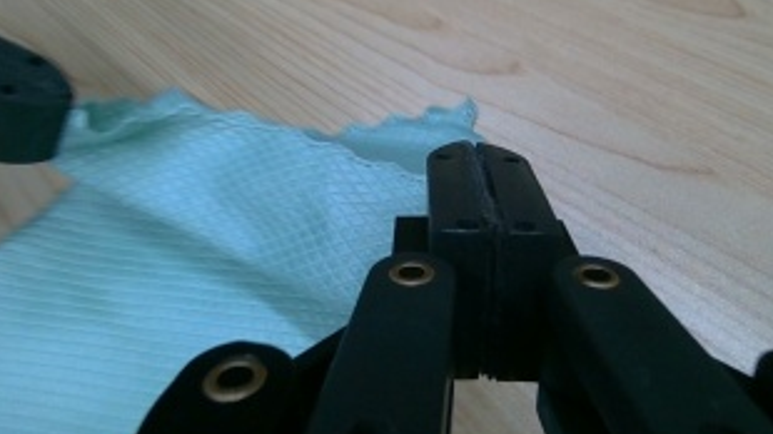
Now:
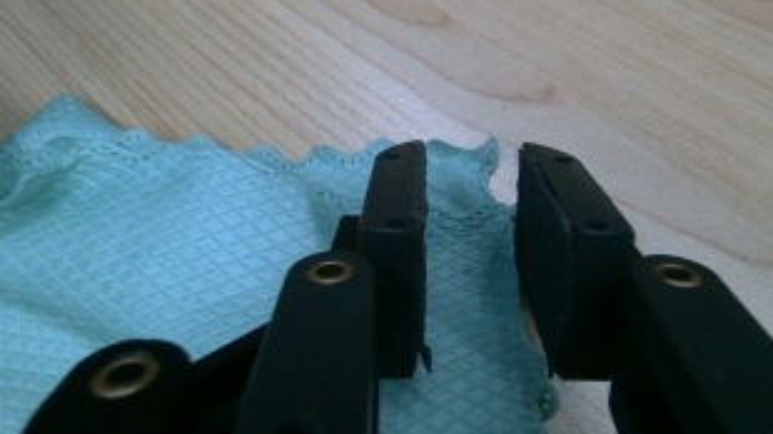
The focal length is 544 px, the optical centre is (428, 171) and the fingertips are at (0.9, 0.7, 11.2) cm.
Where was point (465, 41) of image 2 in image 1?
[453, 36]
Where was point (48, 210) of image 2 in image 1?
[152, 151]
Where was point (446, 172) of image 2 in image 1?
[442, 126]
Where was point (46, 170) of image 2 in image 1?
[145, 118]
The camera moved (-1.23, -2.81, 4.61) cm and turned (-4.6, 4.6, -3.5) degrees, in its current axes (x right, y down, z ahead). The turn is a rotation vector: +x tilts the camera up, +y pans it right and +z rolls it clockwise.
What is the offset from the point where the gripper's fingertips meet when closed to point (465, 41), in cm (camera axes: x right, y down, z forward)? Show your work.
Same point in image 1: (453, 36)
Lens distortion: small
Without the rotation = (453, 36) rotated by (4.6, -4.6, 3.5) degrees = (419, -11)
Parallax in y = -11 − 41 = -52 px
Pixels from centre = -11 − 171 = -182 px
Depth = (focal length × move down − pixels from centre × move ahead) ÷ parallax = (544 × (-2.81) − (-182) × 4.61) ÷ (-52) = (-1528.64 − (-839.02)) ÷ (-52) = -689.62 ÷ (-52) = 13.3 cm
Right of the camera = (x − centre x) × depth ÷ focal length = (465 − 428) × 13.3 ÷ 544 = 0.9 cm
Down from the camera = (y − centre y) × depth ÷ focal length = (41 − 171) × 13.3 ÷ 544 = -3.2 cm
Offset = (right, down, depth) − fingertips = (0.9, -3.2, 13.3) − (0.9, 0.7, 11.2) = (0.0, -3.9, 2.1) cm
Between the fingers? no
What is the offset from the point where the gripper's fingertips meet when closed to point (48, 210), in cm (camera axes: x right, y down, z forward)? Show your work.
Same point in image 1: (152, 151)
Lens distortion: small
Without the rotation = (152, 151) rotated by (4.6, -4.6, 3.5) degrees = (95, 86)
Parallax in y = 86 − 210 = -124 px
Pixels from centre = 86 − 171 = -85 px
Depth = (focal length × move down − pixels from centre × move ahead) ÷ parallax = (544 × (-2.81) − (-85) × 4.61) ÷ (-124) = (-1528.64 − (-391.85)) ÷ (-124) = -1136.79 ÷ (-124) = 9.2 cm
Right of the camera = (x − centre x) × depth ÷ focal length = (48 − 428) × 9.2 ÷ 544 = -6.4 cm
Down from the camera = (y − centre y) × depth ÷ focal length = (210 − 171) × 9.2 ÷ 544 = 0.7 cm
Offset = (right, down, depth) − fingertips = (-6.4, 0.7, 9.2) − (0.9, 0.7, 11.2) = (-7.3, 0.0, -2.0) cm
Between the fingers? no
